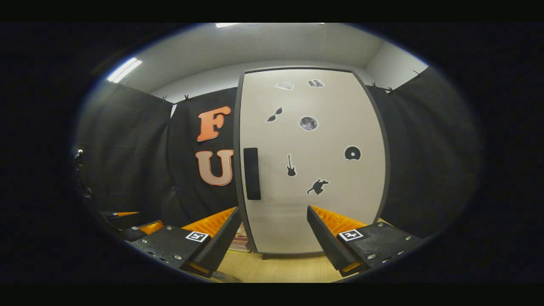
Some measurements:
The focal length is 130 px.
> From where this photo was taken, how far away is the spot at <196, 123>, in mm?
694 mm
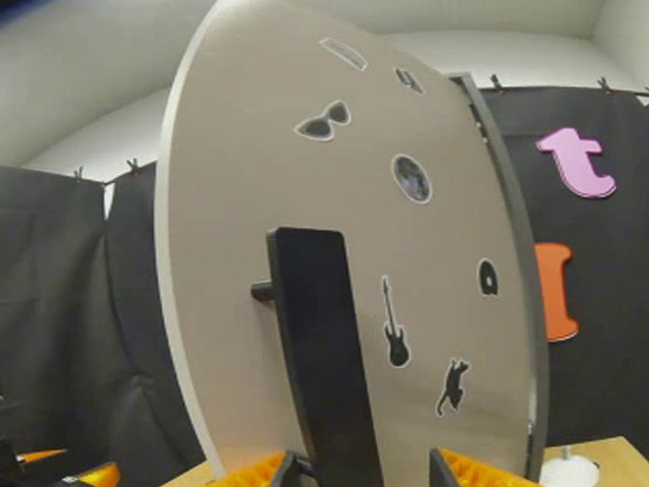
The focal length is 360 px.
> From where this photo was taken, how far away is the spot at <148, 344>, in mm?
912 mm
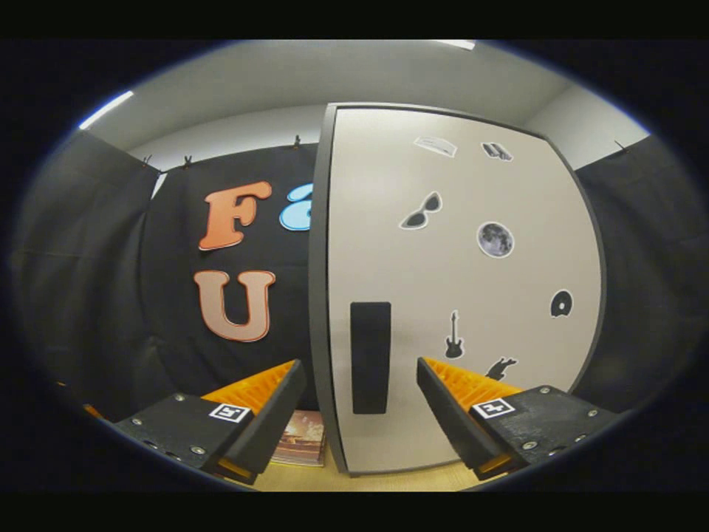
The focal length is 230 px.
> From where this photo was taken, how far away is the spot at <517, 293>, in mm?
207 mm
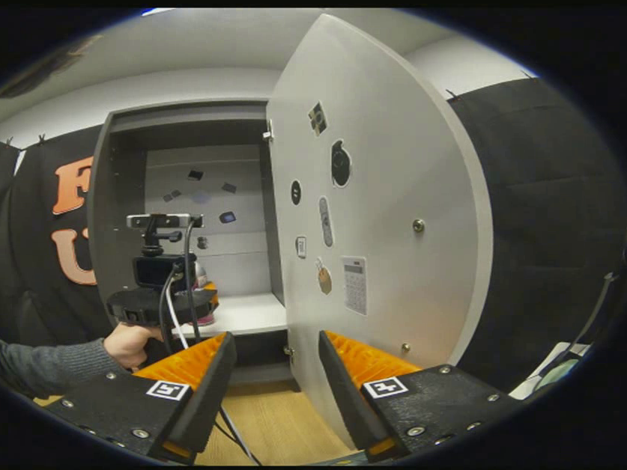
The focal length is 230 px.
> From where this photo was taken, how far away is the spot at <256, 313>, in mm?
522 mm
